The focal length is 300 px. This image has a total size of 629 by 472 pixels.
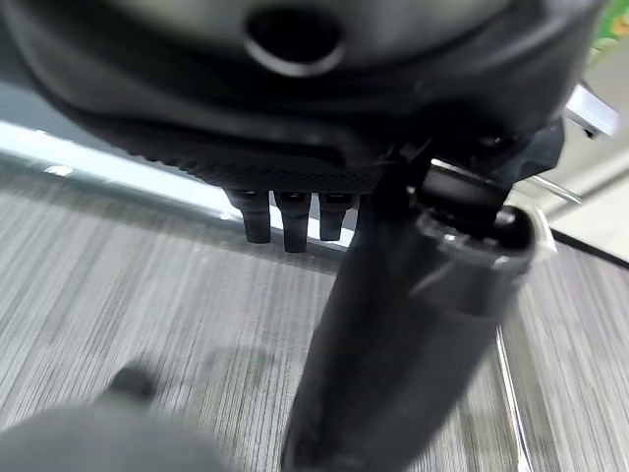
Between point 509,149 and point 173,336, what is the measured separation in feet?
1.85

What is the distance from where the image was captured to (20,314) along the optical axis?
0.43 metres

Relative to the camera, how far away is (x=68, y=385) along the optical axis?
0.43 meters

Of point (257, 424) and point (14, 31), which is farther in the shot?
point (257, 424)

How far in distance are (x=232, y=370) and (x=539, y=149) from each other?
1.821 feet

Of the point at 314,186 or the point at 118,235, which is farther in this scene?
the point at 118,235

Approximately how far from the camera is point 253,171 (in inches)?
2.75

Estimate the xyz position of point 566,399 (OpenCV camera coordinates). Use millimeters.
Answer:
(629, 398, 780)

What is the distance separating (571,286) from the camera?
1042 millimetres

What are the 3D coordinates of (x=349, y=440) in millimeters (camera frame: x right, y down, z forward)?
(5, 50, 77)

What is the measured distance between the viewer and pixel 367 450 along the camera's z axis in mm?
76

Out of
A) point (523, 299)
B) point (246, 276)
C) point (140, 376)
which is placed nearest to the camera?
point (140, 376)

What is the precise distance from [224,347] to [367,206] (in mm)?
531

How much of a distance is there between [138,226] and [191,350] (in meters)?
0.25

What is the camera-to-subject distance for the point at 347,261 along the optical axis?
0.248 ft

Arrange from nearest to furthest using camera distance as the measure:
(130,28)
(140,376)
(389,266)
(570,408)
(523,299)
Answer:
(130,28) → (389,266) → (140,376) → (570,408) → (523,299)

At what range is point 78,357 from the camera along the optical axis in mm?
444

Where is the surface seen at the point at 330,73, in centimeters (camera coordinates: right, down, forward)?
(0.0, -2.7, 4.6)

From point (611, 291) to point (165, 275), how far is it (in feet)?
4.96

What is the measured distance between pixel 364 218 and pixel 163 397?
0.53m

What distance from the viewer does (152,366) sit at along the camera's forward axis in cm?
47.6

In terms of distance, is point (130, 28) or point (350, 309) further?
point (350, 309)

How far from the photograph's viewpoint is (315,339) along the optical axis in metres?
0.09
